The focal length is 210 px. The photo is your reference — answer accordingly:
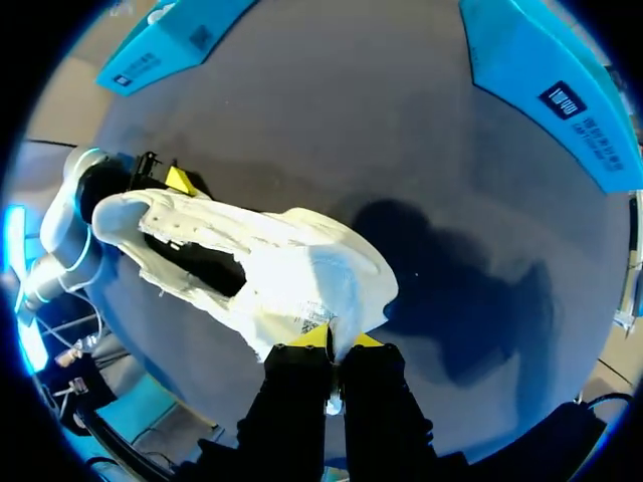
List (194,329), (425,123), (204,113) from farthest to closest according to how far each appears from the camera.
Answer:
1. (194,329)
2. (204,113)
3. (425,123)

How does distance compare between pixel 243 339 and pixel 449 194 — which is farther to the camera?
pixel 243 339

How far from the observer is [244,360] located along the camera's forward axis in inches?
8.71

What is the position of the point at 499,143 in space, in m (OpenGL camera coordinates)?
(0.185, 0.118, -0.163)

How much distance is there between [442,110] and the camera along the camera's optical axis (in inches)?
6.68

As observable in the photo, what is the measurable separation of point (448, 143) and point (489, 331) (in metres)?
0.213

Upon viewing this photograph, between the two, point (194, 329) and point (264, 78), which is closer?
point (264, 78)

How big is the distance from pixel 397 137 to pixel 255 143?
14.7cm

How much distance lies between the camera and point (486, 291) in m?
0.180

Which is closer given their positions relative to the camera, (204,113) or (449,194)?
(449,194)

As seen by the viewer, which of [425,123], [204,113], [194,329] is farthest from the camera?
[194,329]

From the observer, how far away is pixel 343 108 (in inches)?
7.20

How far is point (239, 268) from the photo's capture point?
210mm

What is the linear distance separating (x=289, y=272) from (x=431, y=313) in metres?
0.151

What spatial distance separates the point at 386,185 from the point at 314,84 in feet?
0.464

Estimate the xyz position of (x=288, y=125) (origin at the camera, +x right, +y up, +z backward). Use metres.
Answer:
(-0.049, 0.128, -0.191)

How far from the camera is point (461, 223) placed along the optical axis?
179 mm

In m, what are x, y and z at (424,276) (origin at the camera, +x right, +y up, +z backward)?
(0.084, -0.028, -0.188)

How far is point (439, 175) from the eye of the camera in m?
0.178

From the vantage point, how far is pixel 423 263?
187 mm

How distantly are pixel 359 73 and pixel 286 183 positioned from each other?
5.98 inches

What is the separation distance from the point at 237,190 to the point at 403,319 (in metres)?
0.217

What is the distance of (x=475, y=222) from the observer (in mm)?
176
